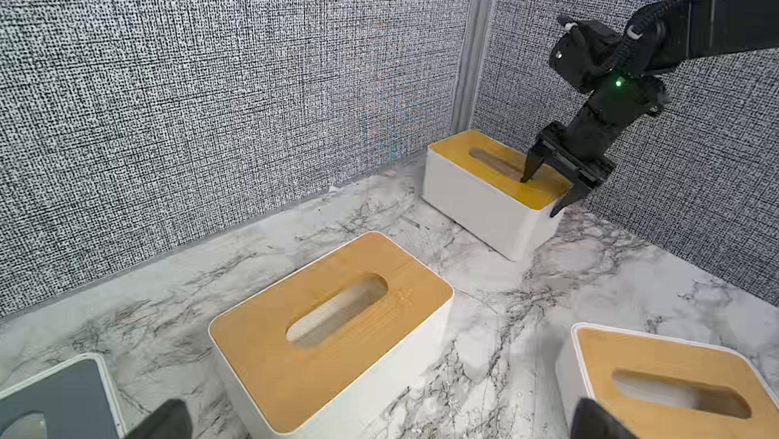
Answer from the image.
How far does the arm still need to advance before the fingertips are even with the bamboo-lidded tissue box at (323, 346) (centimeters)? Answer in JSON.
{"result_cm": 17.6}
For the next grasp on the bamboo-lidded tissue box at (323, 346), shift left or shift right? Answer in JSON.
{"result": "left"}
